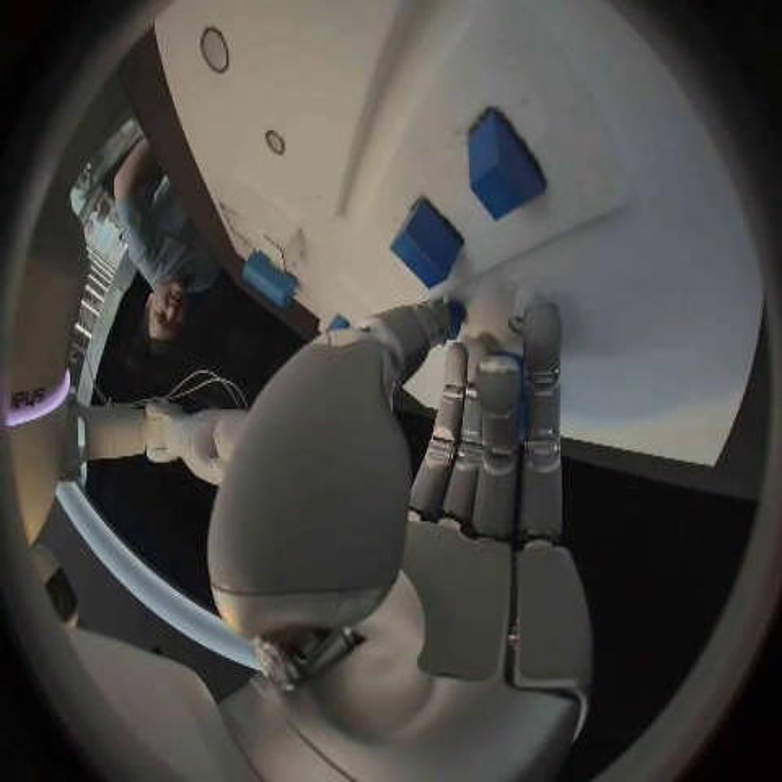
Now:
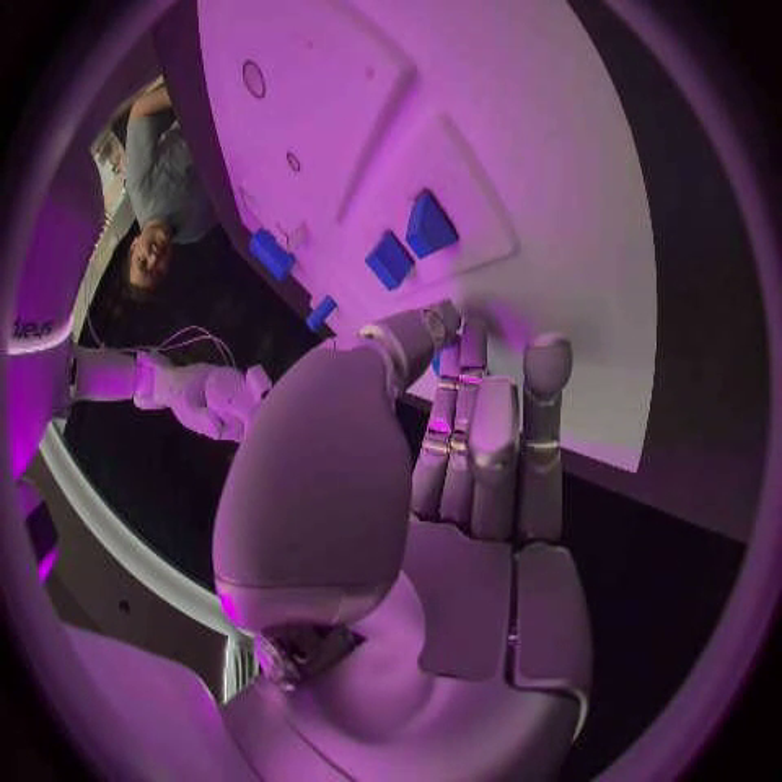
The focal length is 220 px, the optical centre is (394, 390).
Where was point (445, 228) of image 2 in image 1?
[527, 168]
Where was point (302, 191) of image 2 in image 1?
[290, 181]
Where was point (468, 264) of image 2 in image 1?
[555, 229]
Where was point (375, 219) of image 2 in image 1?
[399, 187]
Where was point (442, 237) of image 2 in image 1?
[527, 180]
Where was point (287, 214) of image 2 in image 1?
[277, 222]
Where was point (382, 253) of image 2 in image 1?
[416, 231]
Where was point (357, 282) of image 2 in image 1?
[373, 291]
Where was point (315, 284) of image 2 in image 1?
[321, 304]
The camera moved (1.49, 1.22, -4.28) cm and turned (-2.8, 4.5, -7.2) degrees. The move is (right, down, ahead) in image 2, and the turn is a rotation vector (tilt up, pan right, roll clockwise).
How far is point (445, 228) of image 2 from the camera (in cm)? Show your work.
Same point in image 1: (527, 168)
Lens distortion: too large to triangulate
Depth by eye ≈ 8.2 cm
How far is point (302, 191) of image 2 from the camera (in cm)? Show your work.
Same point in image 1: (290, 181)
Lens distortion: too large to triangulate
Depth by eye ≈ 12.6 cm
